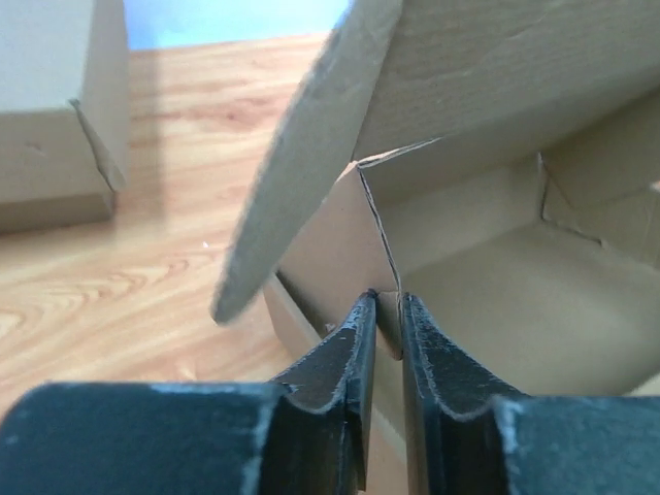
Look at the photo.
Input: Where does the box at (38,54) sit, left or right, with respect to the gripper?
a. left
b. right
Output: a
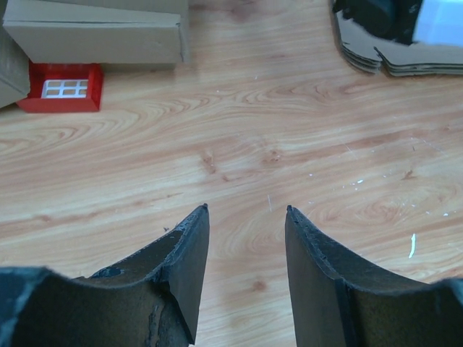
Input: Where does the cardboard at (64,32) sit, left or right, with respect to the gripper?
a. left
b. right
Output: a
